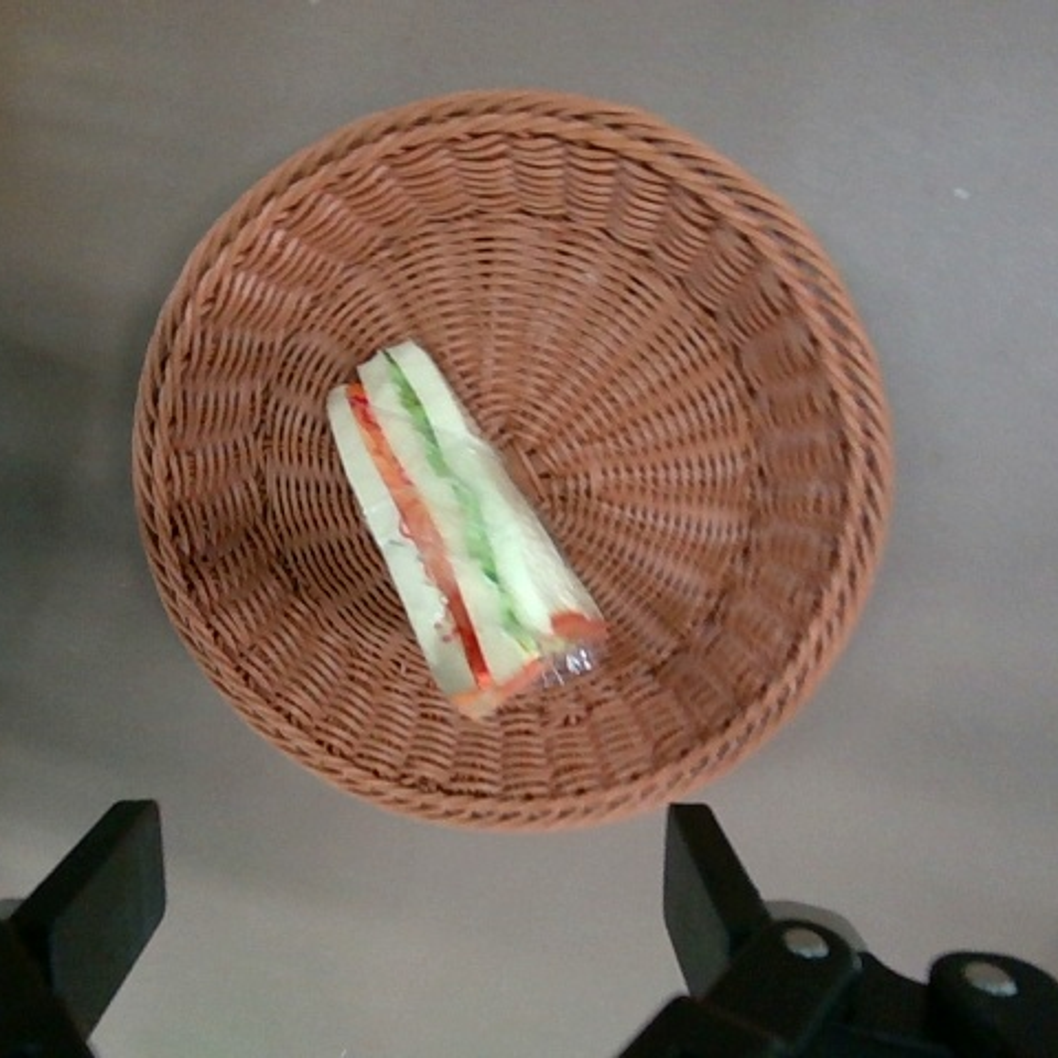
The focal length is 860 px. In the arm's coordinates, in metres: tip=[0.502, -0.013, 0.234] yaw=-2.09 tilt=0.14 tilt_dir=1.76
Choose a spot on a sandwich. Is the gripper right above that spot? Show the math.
Sandwich: at (463, 532)
Where the gripper would land: (484, 606)
Error right in the image ≈ -0.009 m
Error up in the image ≈ 0.019 m
Image right, in the arm's axes = (cos(yaw), sin(yaw)) = (cos(-2.09), sin(-2.09)) = (-0.496, -0.868)
Image up, in the arm's axes = (-sin(yaw), cos(yaw)) = (0.868, -0.496)
Move = error right × image right + error up × image up = -0.009 × (-0.496, -0.868) + 0.019 × (0.868, -0.496) = (0.021, -0.002) m
Target = tip + move = (0.502, -0.013) + (0.021, -0.002) = (0.523, -0.015) m
Distance to move = √(0.021² + (-0.002)²) = 0.021 m
Lined up (within 0.02 m)? 0.021 ≥ 0.02, so no
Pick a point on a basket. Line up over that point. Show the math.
Basket: at (741, 351)
Where the gripper would land: (484, 606)
Error right in the image ≈ 0.096 m
Error up in the image ≈ 0.077 m
Image right, in the arm's axes = (cos(yaw), sin(yaw)) = (cos(-2.09), sin(-2.09)) = (-0.496, -0.868)
Image up, in the arm's axes = (-sin(yaw), cos(yaw)) = (0.868, -0.496)
Move = error right × image right + error up × image up = 0.096 × (-0.496, -0.868) + 0.077 × (0.868, -0.496) = (0.019, -0.122) m
Target = tip + move = (0.502, -0.013) + (0.019, -0.122) = (0.521, -0.135) m
Distance to move = √(0.019² + (-0.122)²) = 0.123 m
Lined up before the move (within 0.02 m)? 0.123 ≥ 0.02, so no
